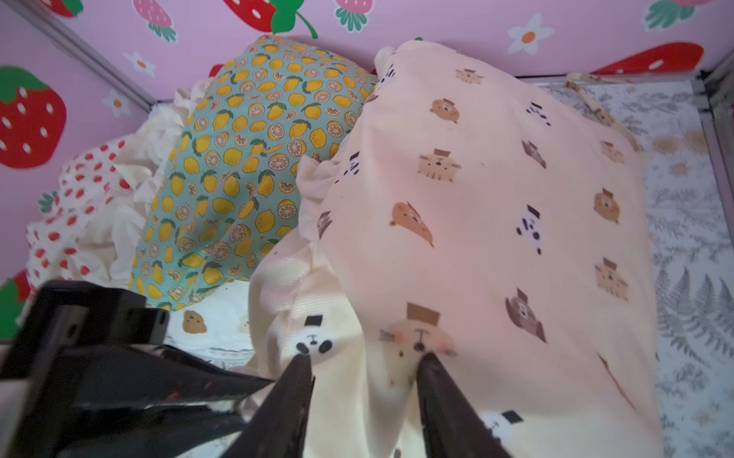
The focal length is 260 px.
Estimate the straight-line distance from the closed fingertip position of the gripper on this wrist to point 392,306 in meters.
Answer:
0.03

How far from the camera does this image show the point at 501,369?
0.11 metres

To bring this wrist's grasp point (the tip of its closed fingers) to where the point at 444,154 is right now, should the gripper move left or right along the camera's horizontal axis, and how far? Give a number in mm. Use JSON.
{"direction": "right", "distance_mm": 61}

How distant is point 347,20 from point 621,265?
1.632 feet

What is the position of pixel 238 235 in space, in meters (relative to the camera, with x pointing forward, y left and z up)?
(0.272, 0.131, -0.009)

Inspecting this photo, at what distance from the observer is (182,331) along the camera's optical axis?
0.36 metres

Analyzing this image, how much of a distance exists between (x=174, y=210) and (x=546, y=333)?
39.7cm

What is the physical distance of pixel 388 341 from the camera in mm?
97

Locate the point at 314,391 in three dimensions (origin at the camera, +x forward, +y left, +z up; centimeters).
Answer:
(12.2, 2.3, -7.3)

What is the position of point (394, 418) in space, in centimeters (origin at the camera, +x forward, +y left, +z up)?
(9.3, -1.2, -6.5)

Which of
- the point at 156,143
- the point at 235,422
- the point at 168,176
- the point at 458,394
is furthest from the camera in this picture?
the point at 156,143

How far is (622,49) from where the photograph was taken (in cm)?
37.3

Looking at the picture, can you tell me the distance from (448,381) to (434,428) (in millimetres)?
13

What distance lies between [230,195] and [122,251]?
0.24 meters

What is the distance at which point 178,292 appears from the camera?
320 millimetres

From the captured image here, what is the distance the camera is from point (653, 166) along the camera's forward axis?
34.4cm

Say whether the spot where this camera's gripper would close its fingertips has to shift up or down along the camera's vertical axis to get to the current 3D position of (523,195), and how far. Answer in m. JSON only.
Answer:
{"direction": "up", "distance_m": 0.072}

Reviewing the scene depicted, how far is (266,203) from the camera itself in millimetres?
273

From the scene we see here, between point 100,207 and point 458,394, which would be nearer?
point 458,394

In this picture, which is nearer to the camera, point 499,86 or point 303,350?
point 303,350

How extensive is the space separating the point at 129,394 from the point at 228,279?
0.19 meters

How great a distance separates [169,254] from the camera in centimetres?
32.0

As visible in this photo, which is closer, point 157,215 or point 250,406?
point 250,406

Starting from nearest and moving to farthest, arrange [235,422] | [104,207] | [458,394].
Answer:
[458,394]
[235,422]
[104,207]

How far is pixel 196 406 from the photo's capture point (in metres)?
0.12

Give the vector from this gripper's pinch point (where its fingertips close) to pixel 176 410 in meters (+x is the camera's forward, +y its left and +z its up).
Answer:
(0.018, 0.083, -0.025)

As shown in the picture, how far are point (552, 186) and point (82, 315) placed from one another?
0.31 m
